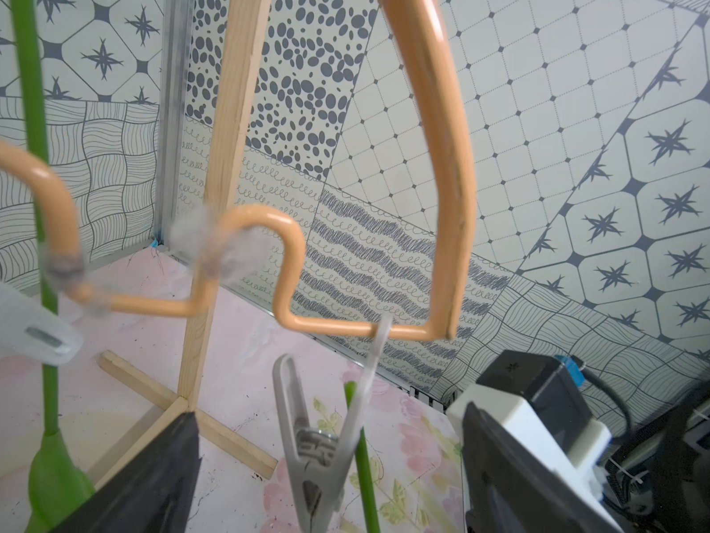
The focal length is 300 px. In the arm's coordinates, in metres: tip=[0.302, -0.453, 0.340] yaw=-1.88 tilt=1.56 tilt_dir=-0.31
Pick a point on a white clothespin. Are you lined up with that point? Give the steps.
White clothespin: at (321, 493)
Going straight down, the gripper lands at: (319, 460)
Offset right in the picture ≈ 0.003 m
Offset up in the picture ≈ -0.006 m
Picture right, in the arm's axes = (cos(yaw), sin(yaw)) = (cos(-1.88), sin(-1.88)) = (-0.304, -0.953)
Picture up, in the arm's axes = (-sin(yaw), cos(yaw)) = (0.953, -0.304)
Move = offset right × picture right + offset up × picture up = 0.003 × (-0.304, -0.953) + (-0.006) × (0.953, -0.304) = (-0.007, -0.001) m
New position = tip + move = (0.302, -0.453) + (-0.007, -0.001) = (0.295, -0.454) m
Distance to move = √((-0.007)² + (-0.001)²) = 0.007 m
Lined up (within 0.02 m)? 0.007 < 0.02, so yes
